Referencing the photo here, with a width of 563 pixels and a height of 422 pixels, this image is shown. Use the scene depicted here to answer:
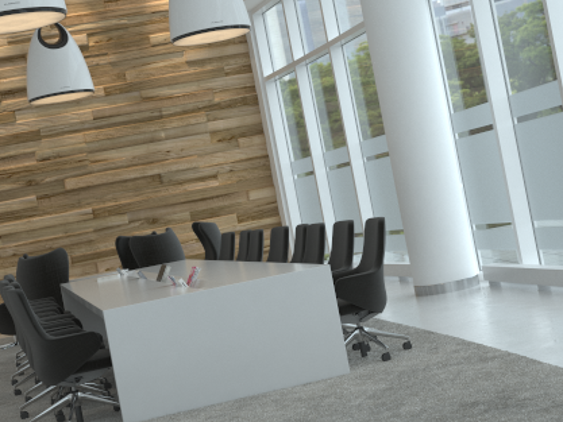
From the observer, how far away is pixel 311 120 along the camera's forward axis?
17.5m

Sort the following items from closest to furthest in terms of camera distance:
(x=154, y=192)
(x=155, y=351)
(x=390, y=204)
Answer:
(x=155, y=351) → (x=390, y=204) → (x=154, y=192)

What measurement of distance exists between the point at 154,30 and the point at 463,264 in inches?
341

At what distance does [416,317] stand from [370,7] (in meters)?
3.45

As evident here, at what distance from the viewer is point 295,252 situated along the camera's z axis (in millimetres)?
10962

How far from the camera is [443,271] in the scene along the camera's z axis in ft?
39.3

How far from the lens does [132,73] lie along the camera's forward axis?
62.0 feet

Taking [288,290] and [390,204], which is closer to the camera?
[288,290]

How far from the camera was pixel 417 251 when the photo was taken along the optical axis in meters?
12.1

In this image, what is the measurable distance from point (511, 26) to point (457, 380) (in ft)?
16.7

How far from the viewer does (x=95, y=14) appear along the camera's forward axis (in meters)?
18.8

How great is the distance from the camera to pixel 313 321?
7843mm

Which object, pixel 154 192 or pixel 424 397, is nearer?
pixel 424 397

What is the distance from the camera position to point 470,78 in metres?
12.2

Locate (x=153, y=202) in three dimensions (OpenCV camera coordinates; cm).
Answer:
(-201, -13, 1888)

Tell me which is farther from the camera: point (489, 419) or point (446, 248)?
point (446, 248)

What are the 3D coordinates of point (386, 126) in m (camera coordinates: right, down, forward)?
(1.08, -0.87, 12.19)

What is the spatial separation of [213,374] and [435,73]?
5430 mm

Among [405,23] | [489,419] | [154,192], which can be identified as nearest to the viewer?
[489,419]

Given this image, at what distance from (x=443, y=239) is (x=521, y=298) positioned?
1.80m

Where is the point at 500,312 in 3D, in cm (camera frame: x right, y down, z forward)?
(177, 82, 967)

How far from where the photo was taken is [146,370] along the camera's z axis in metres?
7.59

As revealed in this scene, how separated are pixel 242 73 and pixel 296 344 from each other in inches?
466
